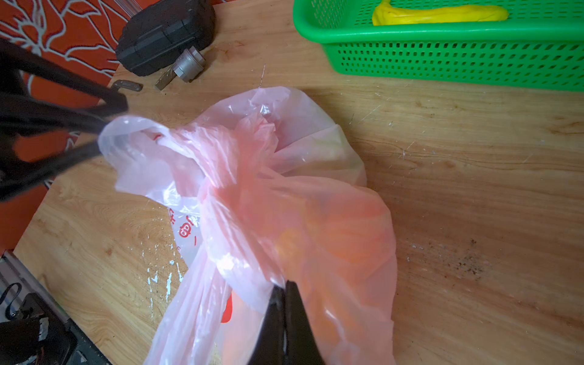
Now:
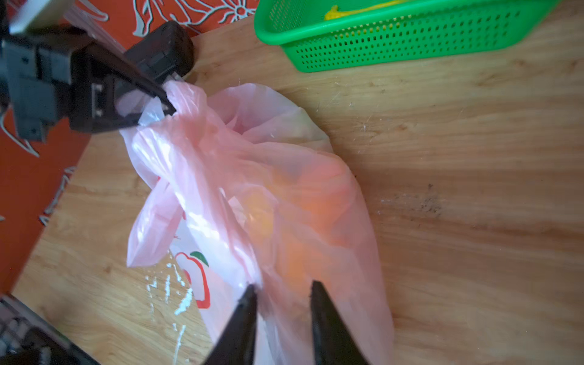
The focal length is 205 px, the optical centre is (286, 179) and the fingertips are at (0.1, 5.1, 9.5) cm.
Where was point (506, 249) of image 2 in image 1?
[555, 338]
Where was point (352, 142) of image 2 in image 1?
[387, 169]
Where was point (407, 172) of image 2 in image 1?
[448, 220]
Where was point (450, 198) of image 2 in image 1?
[496, 262]
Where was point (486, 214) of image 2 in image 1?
[536, 291]
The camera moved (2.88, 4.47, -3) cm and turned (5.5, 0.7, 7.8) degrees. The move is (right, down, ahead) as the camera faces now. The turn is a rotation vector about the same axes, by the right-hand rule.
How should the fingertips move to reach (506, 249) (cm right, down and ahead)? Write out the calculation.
Match in image 1: (555, 338)
Lens distortion: small
Corrected for the turn = (555, 338) rotated by (-5.5, -0.7, -7.8) degrees = (589, 327)
Shift in x = 589 - 506 = 83 px
Pixels from centre = 589 - 286 = 303 px
Depth = (focal length · move right - pixels from centre · move ahead) / shift = (205 · 2.88 - 303 · (-3)) / 83 = (590.4 - (-909)) / 83 = 1499.4 / 83 = 18.1 cm
Right of the camera ≈ 19.6 cm
Down from the camera ≈ 5.8 cm
From the fingertips = (right, down, depth) - fingertips = (19.6, 5.8, 18.1) - (0.1, 5.1, 9.5) = (19.5, 0.7, 8.6) cm
Between the fingers? no
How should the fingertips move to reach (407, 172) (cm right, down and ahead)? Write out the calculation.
Match in image 1: (448, 220)
Lens distortion: small, but non-square pixels can throw off triangulation
Estimated depth ≈ 24.4 cm
Right of the camera ≈ 14.5 cm
Down from the camera ≈ -0.7 cm
From the fingertips = (right, down, depth) - fingertips = (14.5, -0.7, 24.4) - (0.1, 5.1, 9.5) = (14.4, -5.8, 14.9) cm
Between the fingers? no
